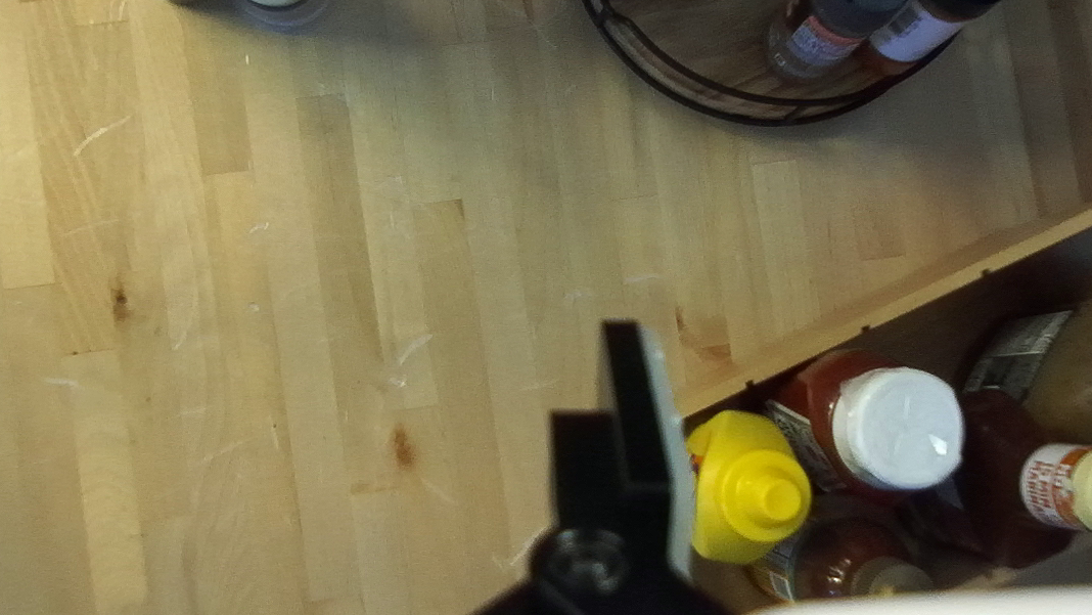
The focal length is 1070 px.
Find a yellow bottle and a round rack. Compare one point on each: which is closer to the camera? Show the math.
Yellow bottle: pixel (751, 484), depth ~ 46.0 cm
Round rack: pixel (682, 24), depth ~ 59.8 cm
Depths: 46.0 < 59.8
Answer: yellow bottle
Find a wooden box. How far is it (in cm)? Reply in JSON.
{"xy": [1044, 265], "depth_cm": 55.8}
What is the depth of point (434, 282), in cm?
60.2
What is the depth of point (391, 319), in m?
0.60
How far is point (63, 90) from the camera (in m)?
0.59
